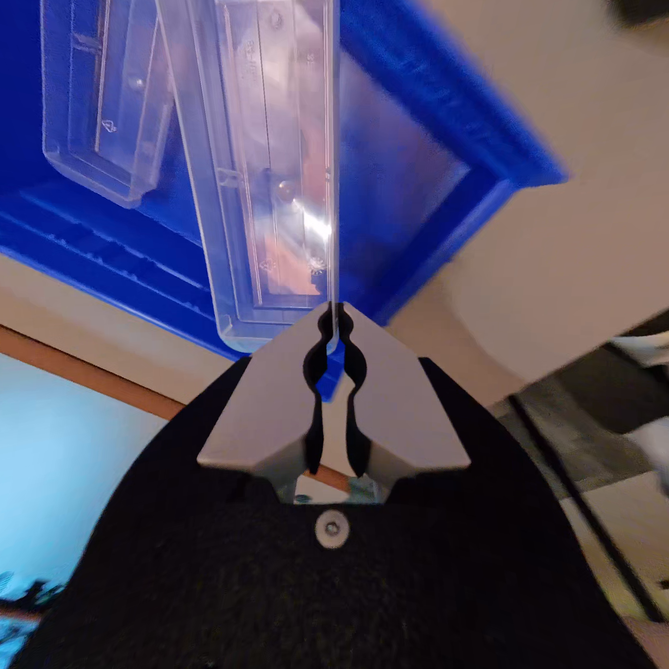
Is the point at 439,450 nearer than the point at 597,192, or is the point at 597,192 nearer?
the point at 439,450

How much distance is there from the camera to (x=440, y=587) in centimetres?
4.3

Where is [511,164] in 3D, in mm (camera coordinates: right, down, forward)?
(101, -97, 161)

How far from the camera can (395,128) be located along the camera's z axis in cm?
20.9

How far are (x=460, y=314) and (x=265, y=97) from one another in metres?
0.259

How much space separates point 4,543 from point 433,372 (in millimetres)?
1247

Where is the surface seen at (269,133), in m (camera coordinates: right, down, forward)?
(-0.032, -0.099, 0.141)

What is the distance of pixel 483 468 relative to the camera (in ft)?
0.209

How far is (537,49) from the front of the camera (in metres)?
0.183

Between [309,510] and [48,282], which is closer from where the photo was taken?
[309,510]

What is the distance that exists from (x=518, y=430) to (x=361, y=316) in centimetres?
187.9

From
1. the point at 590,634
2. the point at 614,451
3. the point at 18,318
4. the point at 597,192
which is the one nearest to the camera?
the point at 590,634

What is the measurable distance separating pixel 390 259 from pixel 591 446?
86.51 inches

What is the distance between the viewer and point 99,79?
0.197 m

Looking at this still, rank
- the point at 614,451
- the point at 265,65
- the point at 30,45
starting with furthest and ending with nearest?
1. the point at 614,451
2. the point at 30,45
3. the point at 265,65

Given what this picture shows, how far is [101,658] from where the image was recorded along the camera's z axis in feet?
0.122

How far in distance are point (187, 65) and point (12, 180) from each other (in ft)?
0.563

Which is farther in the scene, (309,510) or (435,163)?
(435,163)

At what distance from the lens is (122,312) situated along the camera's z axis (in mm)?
322

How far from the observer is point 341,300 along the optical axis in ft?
0.976

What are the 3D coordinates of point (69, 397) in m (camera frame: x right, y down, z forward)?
(-0.352, 0.084, 0.378)

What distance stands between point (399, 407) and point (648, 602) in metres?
0.875

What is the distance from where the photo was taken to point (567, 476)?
664mm
